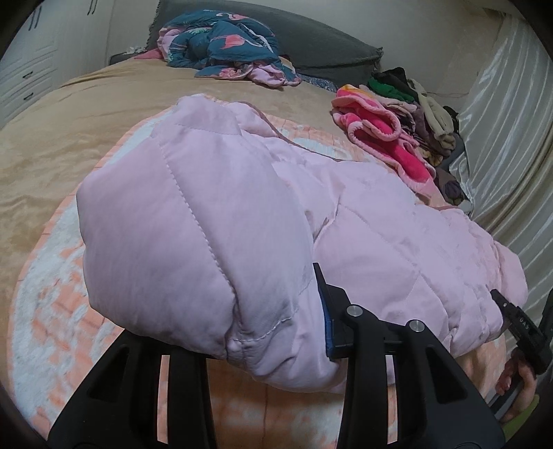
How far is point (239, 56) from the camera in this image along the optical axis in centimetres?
79.4

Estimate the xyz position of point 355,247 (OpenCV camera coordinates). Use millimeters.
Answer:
(49, 17, 124)

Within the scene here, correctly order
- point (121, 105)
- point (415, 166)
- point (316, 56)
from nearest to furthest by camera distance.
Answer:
1. point (121, 105)
2. point (415, 166)
3. point (316, 56)

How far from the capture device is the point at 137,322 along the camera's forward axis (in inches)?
1.96

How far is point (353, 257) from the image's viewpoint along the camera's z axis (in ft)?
0.393

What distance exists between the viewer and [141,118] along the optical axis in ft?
1.273

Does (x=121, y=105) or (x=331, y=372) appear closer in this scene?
(x=331, y=372)

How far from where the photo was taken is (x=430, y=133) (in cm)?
128.3

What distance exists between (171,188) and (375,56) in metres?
2.237

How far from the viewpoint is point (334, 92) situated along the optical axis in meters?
1.486

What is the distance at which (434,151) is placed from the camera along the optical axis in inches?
55.18

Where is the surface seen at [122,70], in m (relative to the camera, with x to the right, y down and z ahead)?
(-0.844, -0.818, 0.710)

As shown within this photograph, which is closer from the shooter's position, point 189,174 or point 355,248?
point 189,174

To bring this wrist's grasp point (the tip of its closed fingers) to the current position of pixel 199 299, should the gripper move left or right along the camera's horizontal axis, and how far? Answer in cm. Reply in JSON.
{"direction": "left", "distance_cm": 2.2}

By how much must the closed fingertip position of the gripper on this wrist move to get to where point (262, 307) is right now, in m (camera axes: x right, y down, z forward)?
(-0.004, -0.007, -0.067)

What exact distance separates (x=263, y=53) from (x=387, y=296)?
114.2cm

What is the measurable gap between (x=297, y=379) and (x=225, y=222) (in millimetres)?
66

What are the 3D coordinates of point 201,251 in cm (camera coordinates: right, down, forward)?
(-2.2, 0.9, 5.9)

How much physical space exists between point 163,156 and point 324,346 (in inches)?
3.58

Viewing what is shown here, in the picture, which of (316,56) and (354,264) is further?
(316,56)

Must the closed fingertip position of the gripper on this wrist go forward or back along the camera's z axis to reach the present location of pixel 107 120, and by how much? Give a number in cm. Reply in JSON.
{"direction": "forward", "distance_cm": 22.1}

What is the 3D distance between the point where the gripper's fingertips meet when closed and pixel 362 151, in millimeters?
638

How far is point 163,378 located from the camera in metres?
0.110

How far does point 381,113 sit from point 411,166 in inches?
8.97

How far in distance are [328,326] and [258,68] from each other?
1100 millimetres

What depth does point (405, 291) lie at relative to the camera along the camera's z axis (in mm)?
109

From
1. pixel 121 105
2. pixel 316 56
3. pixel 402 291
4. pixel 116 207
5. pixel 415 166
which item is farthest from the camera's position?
pixel 316 56
